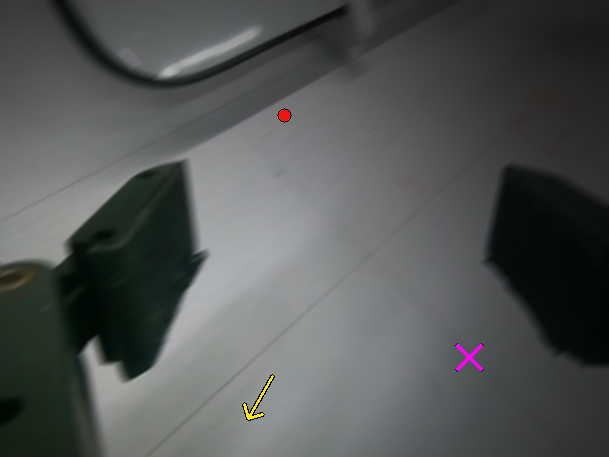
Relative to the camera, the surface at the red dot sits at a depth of 18.9 centimeters.
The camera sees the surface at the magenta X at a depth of 14.6 centimeters.
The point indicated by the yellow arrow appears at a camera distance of 12.6 centimeters.
